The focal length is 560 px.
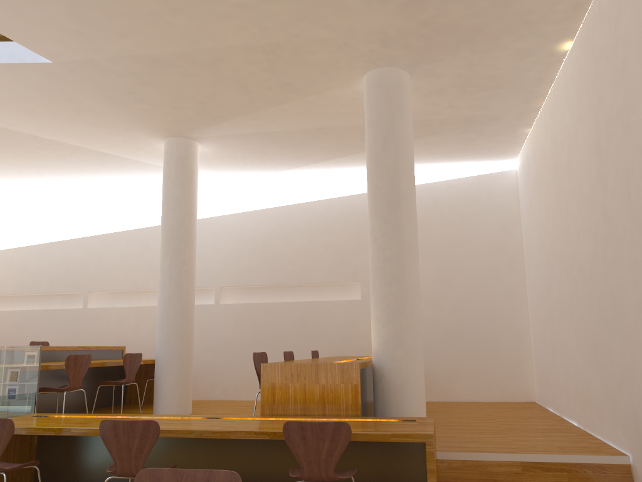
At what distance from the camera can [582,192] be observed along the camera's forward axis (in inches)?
175

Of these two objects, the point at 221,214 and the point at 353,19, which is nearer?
the point at 353,19

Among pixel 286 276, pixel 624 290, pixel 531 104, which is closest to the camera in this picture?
pixel 624 290

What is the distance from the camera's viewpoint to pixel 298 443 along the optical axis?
10.1ft

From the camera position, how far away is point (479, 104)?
18.9ft

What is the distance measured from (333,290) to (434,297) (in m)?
1.48

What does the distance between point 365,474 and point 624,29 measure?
332 centimetres

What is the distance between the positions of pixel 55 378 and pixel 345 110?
444 cm

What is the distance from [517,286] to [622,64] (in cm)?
445

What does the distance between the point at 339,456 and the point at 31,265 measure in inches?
305

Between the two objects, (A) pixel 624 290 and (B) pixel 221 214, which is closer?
(A) pixel 624 290

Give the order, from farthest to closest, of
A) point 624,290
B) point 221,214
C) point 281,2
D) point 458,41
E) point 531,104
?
point 221,214, point 531,104, point 458,41, point 281,2, point 624,290

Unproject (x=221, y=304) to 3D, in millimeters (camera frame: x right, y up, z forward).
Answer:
(-1476, -946, 8261)

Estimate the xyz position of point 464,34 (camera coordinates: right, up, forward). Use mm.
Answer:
(1137, 1633, 4394)

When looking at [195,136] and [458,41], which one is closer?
[458,41]

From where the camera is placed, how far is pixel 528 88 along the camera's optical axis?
5.38 meters

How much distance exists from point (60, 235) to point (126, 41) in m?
5.49

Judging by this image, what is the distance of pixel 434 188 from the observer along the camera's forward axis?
26.0 feet

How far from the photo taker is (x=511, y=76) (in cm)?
510

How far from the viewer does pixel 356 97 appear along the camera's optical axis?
220 inches

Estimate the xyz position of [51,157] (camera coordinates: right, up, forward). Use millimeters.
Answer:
(-3702, 1151, 7643)

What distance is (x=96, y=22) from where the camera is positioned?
437cm

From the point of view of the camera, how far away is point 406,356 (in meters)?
4.47
